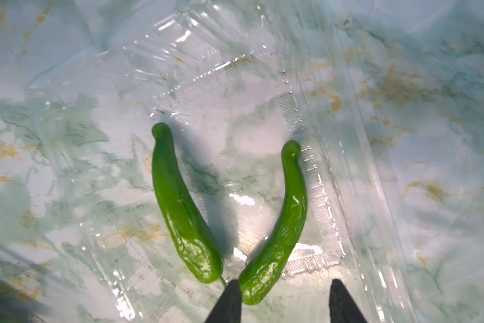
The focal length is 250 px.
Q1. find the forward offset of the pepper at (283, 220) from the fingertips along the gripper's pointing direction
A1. 5.8 cm.

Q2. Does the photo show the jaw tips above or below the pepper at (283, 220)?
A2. Below.

